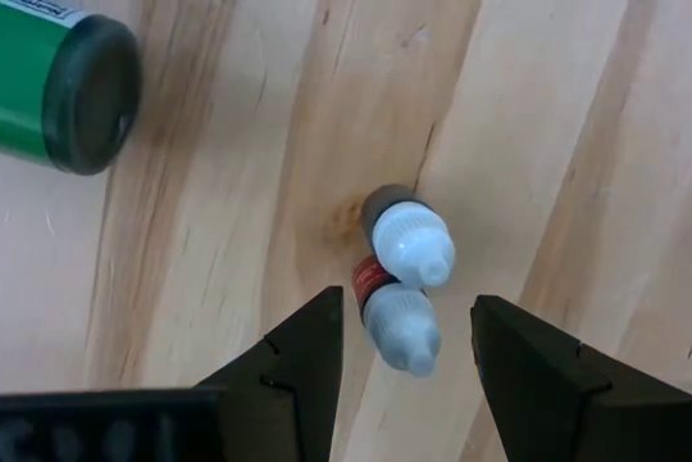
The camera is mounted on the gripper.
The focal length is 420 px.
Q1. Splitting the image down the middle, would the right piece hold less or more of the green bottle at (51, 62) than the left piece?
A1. less

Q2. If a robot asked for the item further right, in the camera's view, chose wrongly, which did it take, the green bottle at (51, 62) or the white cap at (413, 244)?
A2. the green bottle

